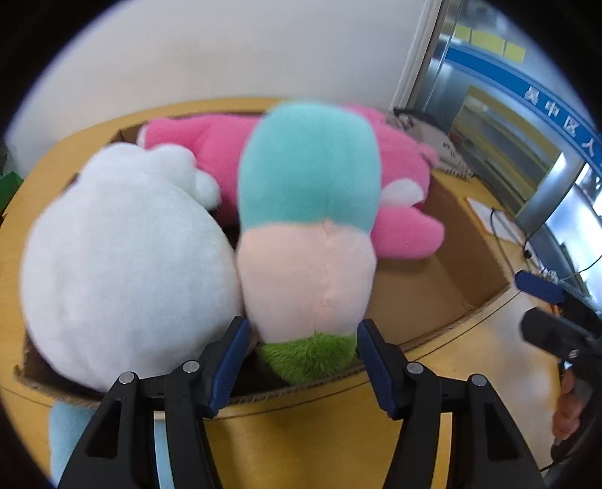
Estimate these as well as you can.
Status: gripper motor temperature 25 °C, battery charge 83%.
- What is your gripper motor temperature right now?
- My gripper motor temperature is 25 °C.
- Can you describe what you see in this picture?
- Your gripper is over a cardboard box of plush toys in white, pink and a teal-and-peach mix, sitting on a yellowish wooden table.
- Which has the lower depth value, the spot at column 438, row 372 or the spot at column 464, row 114?
- The spot at column 438, row 372
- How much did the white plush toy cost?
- I can't tell from the photo.
- The spot at column 450, row 87 farther than the white plush at pixel column 124, row 263 by in cm?
- 50.5 cm
- What is the depth value of the point at pixel column 309, row 210 in cm?
- 14.2 cm
- I need to know which is nearer the camera, the spot at column 347, row 193 or the point at pixel column 403, row 176.
- The spot at column 347, row 193
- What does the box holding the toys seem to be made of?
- It seems to be made of brown cardboard.
